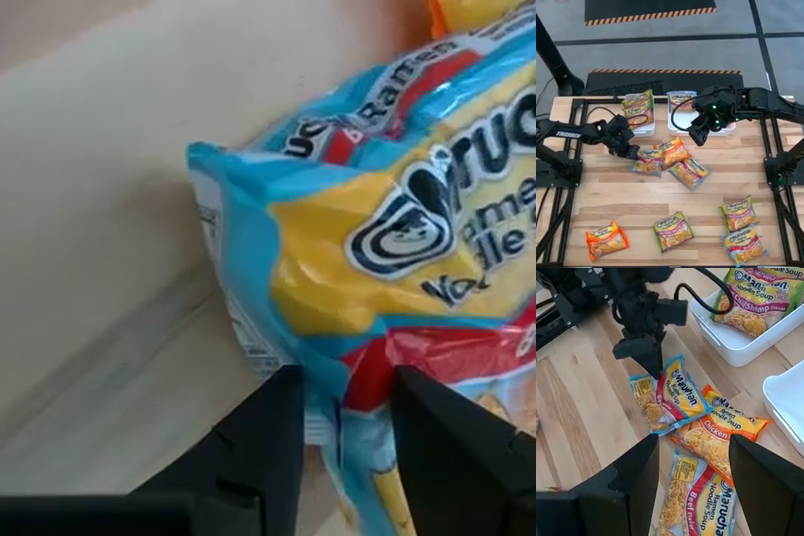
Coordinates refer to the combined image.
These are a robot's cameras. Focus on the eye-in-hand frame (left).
1. What side-to-side motion aligns the claw with the flat blue-edged plastic ramen packet at [473, 245]? Answer in inches.
Looks like 1.0 in right.
2. Vertical offset of the flat blue-edged plastic ramen packet at [473, 245] w.r.t. gripper axis, tool frame. Answer in inches.
The flat blue-edged plastic ramen packet at [473, 245] is 1.1 in up.
3. how far forward along the gripper's axis is the flat blue-edged plastic ramen packet at [473, 245] relative to the finger tips
Answer in inches.
Around 0.3 in forward.
